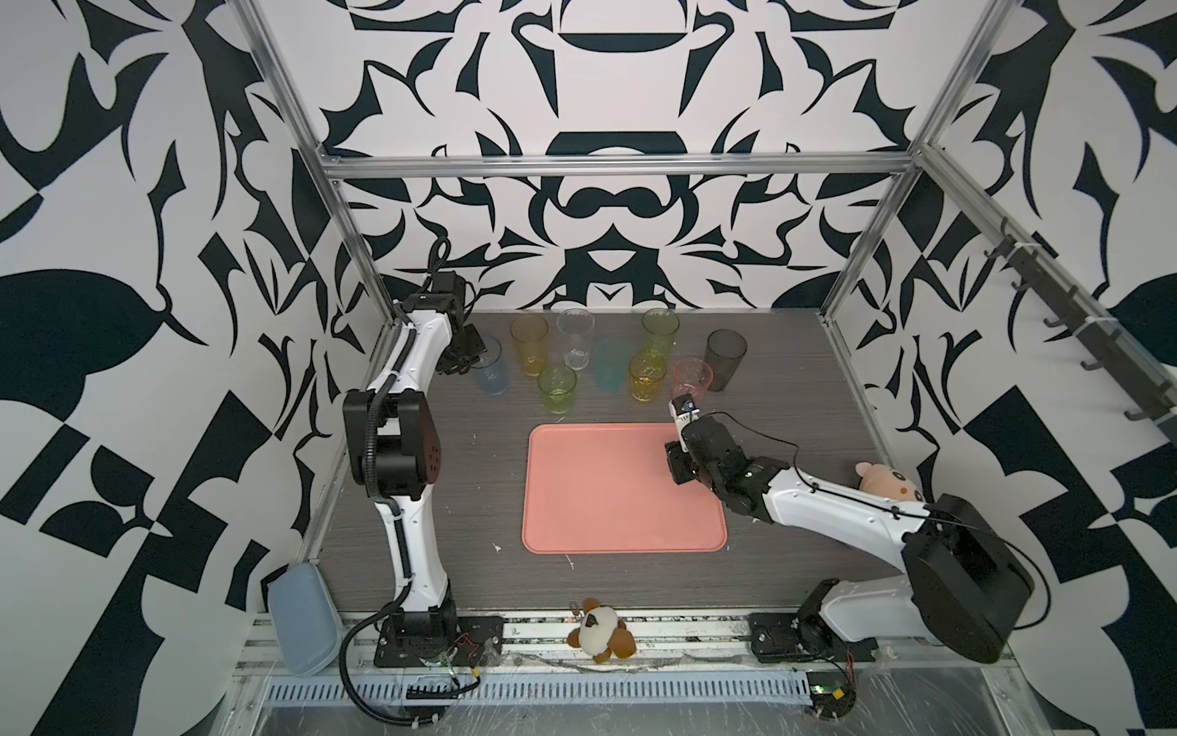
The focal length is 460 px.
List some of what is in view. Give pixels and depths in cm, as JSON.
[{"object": "orange translucent glass", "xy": [530, 330], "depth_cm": 101.6}, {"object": "clear glass", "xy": [575, 325], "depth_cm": 103.8}, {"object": "pink rectangular tray", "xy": [613, 493], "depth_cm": 91.3}, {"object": "short green glass", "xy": [557, 384], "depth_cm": 106.7}, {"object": "green lit circuit board", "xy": [829, 691], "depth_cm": 71.9}, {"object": "teal translucent glass", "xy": [609, 355], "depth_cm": 104.3}]
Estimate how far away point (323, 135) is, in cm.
92.4
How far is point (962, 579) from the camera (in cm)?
43.1
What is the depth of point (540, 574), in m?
0.830
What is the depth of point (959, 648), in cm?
45.0
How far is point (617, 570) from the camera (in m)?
0.831
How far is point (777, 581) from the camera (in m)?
0.819
